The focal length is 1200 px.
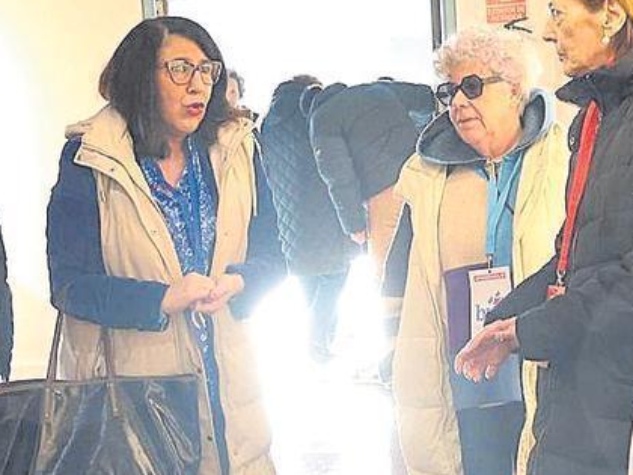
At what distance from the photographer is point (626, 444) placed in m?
2.09

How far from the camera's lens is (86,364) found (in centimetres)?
249

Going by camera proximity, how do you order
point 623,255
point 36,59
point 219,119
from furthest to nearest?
point 36,59 > point 219,119 > point 623,255

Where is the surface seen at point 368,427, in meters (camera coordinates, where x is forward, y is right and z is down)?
(5.74, 0.24, 0.90)

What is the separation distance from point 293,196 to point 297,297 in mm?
2447

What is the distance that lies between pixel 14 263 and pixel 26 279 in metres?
0.15

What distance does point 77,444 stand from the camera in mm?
2281

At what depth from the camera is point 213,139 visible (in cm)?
257

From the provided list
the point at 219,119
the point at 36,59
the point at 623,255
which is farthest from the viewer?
the point at 36,59

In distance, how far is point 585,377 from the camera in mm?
2148

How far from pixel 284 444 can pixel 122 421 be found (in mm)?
3222

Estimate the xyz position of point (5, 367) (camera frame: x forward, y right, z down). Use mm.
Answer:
(2580, -684, 286)

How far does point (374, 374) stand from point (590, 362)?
466cm

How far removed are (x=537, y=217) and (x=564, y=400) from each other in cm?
53

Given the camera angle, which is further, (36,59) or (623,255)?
(36,59)

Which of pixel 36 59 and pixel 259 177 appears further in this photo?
pixel 36 59

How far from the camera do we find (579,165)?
228 centimetres

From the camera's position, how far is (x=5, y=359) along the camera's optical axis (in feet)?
8.52

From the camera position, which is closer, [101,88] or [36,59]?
[101,88]

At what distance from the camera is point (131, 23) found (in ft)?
21.9

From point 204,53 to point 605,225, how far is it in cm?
85

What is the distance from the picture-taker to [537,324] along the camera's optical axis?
2.19 metres

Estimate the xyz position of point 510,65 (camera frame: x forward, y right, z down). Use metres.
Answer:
(2.70, 0.41, -0.37)
